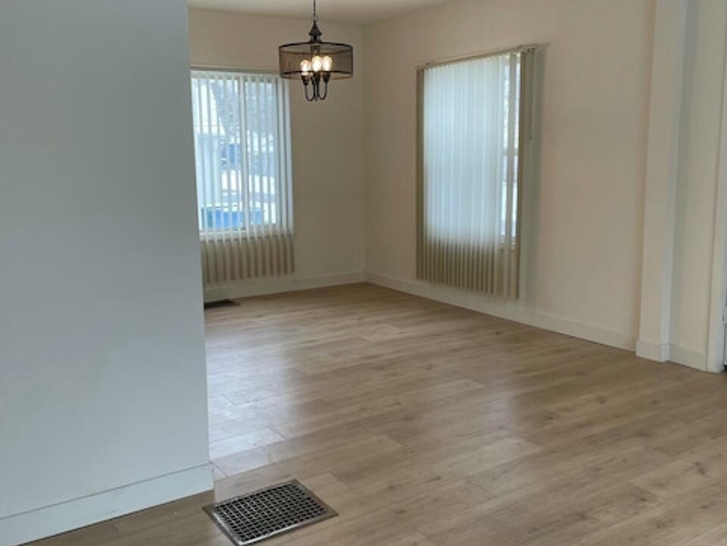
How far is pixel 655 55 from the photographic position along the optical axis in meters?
4.32

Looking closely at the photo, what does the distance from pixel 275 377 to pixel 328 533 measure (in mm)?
1812

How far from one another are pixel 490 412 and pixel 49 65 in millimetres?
2719

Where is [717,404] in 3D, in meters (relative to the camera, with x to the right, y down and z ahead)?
(1.96, 0.73, 3.75)

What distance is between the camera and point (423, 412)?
3684 millimetres

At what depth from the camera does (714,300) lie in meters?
4.24

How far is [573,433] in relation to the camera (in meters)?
3.40

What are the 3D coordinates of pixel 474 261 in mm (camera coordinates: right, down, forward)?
(974, -102, 5871)

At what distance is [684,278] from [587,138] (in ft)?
4.07

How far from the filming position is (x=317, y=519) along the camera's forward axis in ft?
8.64

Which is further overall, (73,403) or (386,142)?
(386,142)

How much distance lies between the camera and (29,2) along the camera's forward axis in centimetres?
228

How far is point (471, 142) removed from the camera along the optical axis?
5.73 m

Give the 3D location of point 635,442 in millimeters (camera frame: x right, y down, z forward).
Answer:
(1322, 822, 3288)

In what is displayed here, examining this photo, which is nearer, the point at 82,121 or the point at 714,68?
the point at 82,121

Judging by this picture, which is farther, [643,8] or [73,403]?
[643,8]

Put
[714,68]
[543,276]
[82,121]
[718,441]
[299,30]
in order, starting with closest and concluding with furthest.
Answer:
[82,121]
[718,441]
[714,68]
[543,276]
[299,30]

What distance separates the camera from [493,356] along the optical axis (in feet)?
15.4

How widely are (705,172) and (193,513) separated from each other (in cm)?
357

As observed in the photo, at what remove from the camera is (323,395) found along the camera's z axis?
155 inches

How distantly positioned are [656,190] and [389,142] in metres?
3.07

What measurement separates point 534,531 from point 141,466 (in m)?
1.56

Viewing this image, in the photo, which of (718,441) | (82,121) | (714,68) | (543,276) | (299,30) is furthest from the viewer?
(299,30)
